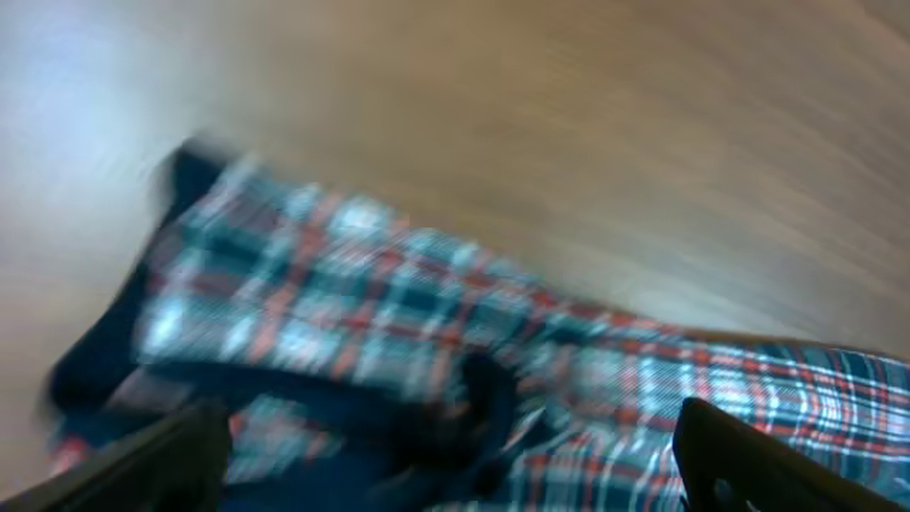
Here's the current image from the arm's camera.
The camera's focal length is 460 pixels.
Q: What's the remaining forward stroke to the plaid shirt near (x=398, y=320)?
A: 13.6 centimeters
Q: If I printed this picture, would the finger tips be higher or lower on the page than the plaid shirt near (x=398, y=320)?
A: lower
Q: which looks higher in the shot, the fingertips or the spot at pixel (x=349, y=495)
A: the fingertips
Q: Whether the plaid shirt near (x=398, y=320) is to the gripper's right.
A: no
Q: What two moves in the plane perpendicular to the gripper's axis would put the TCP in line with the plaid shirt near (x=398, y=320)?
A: 3.0 centimeters to the left, 6.7 centimeters down
